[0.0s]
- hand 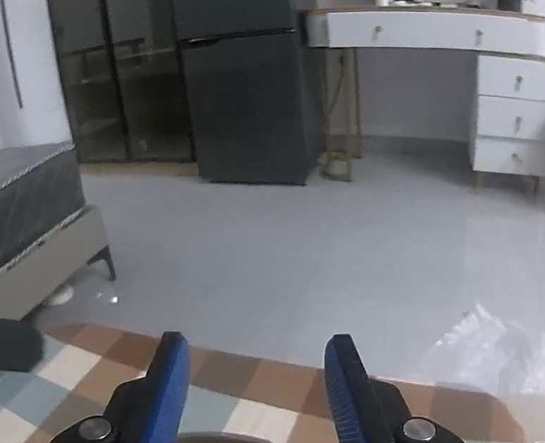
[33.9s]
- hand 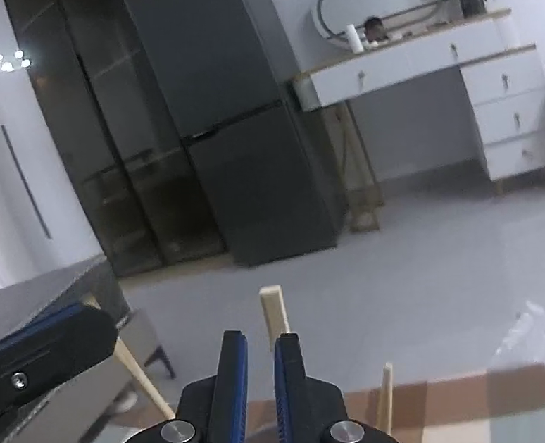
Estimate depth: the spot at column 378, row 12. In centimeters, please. 180.9 centimeters
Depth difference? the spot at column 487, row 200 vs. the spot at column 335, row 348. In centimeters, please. 49.3 centimeters
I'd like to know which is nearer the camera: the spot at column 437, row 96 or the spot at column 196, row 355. the spot at column 196, row 355
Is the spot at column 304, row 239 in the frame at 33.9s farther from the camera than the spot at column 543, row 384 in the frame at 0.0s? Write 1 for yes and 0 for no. 1
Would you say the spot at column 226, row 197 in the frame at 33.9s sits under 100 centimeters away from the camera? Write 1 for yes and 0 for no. 0
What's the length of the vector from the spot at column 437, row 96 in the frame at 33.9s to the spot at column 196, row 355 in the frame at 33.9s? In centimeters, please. 159.6 centimeters
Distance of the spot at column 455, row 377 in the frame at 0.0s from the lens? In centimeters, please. 82.0 centimeters
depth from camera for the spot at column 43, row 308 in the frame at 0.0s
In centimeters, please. 115.4 centimeters
